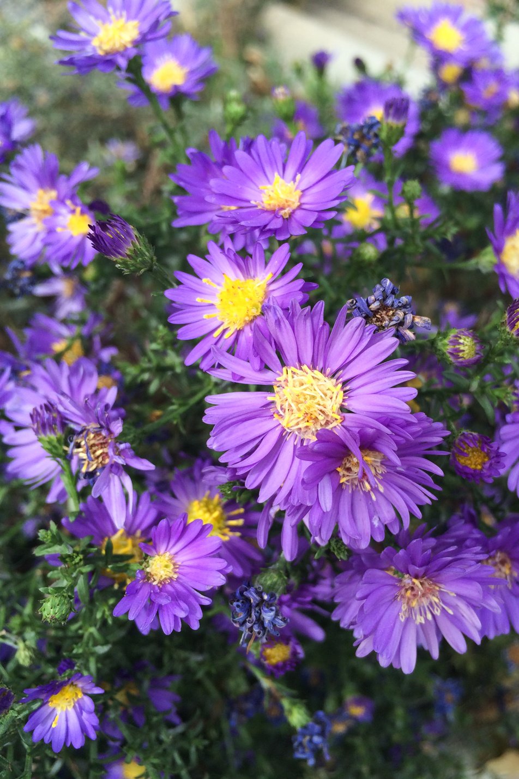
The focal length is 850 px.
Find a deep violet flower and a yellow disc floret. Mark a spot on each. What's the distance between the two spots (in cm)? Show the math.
Deep violet flower: at (302, 401), depth ~ 14.0 cm
Yellow disc floret: at (307, 401), depth ~ 14.0 cm
Gap in the image plane ~ 0.1 cm
Depth gap = 14.0 - 14.0 = 0.0 cm
Straight-line distance = sqrt(gap in the image plane**2 + depth gap**2) = sqrt(0.1**2 + 0.0**2) = 0.1 cm
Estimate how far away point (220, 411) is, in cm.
14.0
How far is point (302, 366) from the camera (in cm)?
14.3
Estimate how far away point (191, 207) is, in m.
0.169
